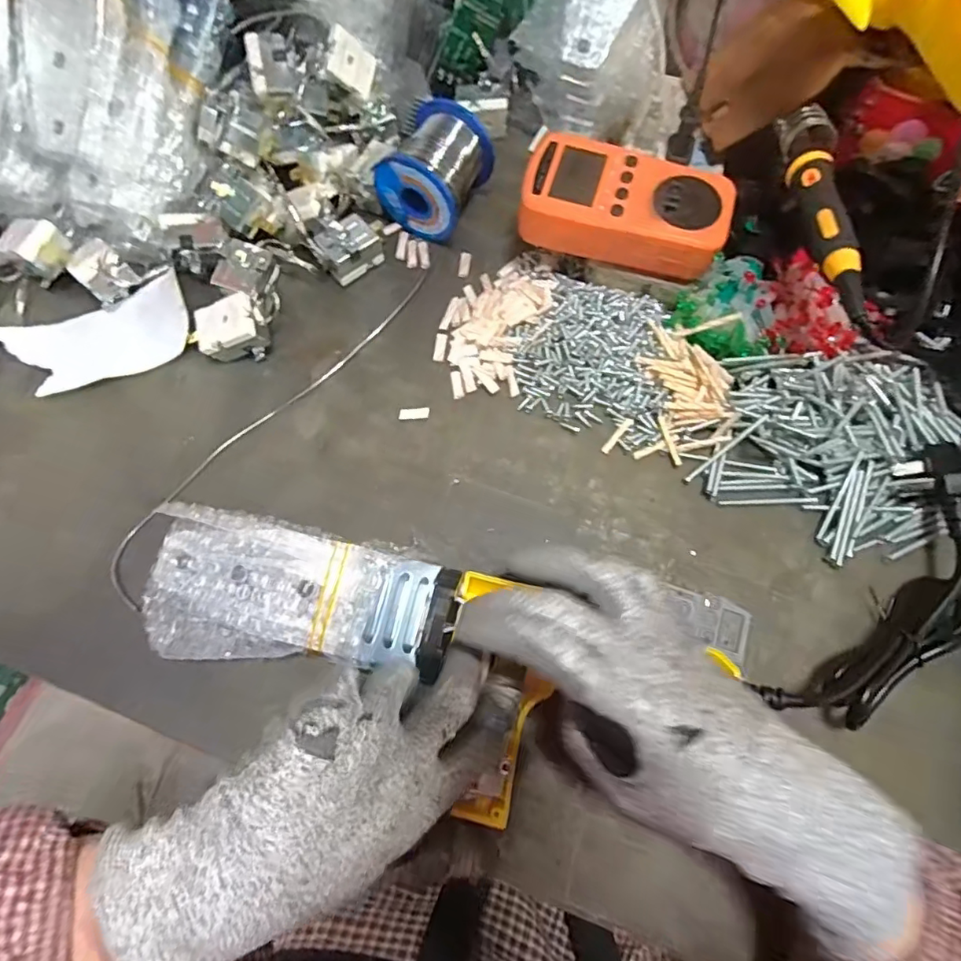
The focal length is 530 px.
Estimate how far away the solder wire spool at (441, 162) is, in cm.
37.6
